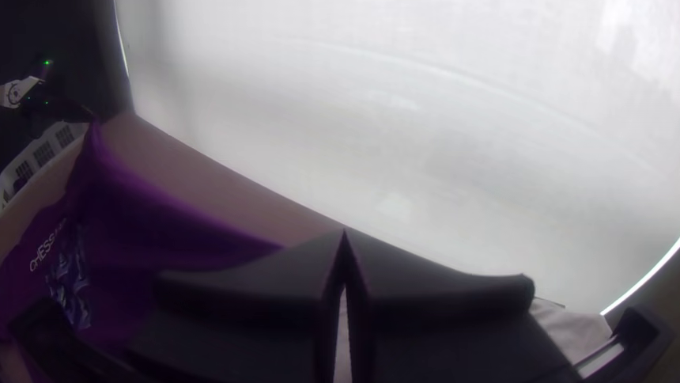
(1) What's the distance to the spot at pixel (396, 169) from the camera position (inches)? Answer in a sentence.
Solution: Its depth is about 18.1 inches.
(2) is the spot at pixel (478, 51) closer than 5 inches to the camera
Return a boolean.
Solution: False
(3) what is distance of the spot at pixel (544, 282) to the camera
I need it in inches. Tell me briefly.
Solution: About 17.0 inches.
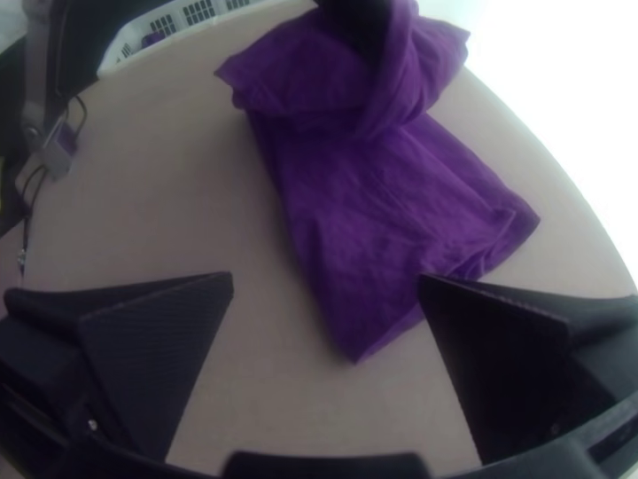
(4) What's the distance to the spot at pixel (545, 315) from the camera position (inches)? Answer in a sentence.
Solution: Its depth is about 1.7 inches.
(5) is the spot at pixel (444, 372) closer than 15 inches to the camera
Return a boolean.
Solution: True
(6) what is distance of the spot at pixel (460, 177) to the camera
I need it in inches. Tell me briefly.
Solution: About 10.1 inches.
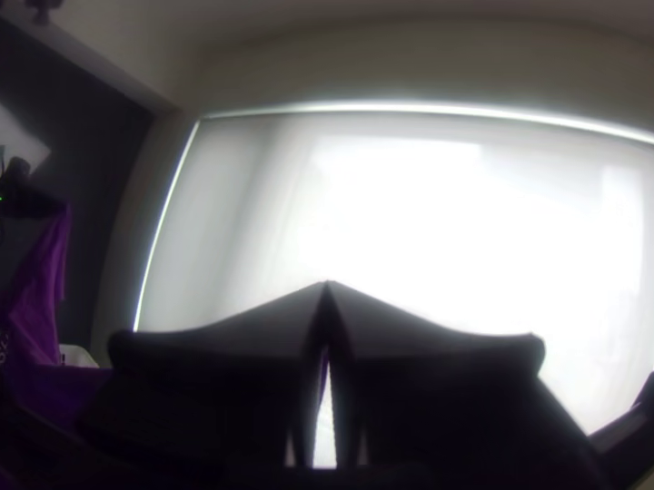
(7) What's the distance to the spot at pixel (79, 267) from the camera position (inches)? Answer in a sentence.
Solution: Its depth is about 56.5 inches.
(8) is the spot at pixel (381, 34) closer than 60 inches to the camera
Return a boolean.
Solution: True
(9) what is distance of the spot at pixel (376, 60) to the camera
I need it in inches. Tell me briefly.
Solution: About 36.8 inches.
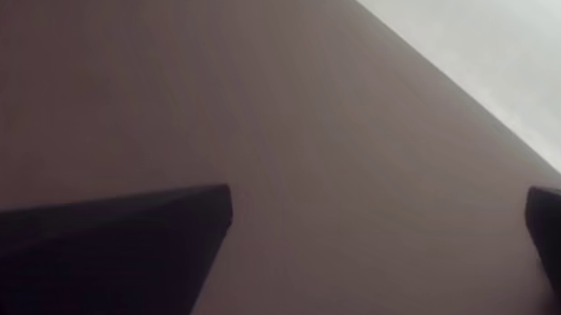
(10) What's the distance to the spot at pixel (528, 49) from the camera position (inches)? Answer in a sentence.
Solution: Its depth is about 24.5 inches.
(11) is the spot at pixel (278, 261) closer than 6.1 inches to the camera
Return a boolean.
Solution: False
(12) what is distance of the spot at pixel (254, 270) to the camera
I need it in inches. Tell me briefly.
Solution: About 9.8 inches.
